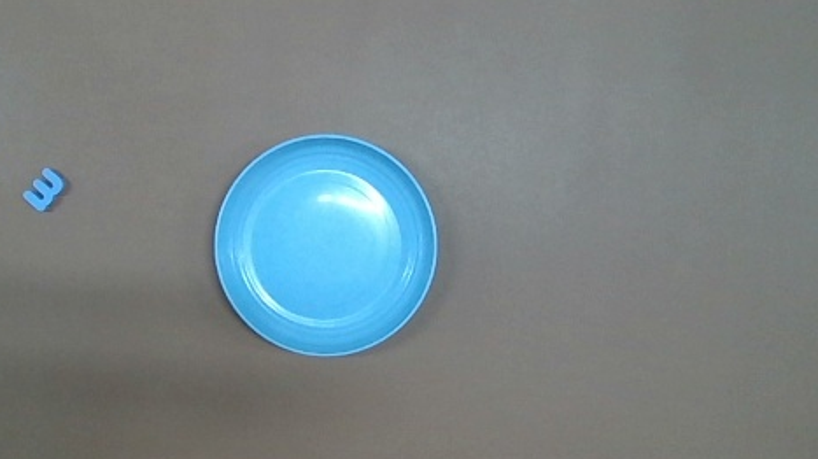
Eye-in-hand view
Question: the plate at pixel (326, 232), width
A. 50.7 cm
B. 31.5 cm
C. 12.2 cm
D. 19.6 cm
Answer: D

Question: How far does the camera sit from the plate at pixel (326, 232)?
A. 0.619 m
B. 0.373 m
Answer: A

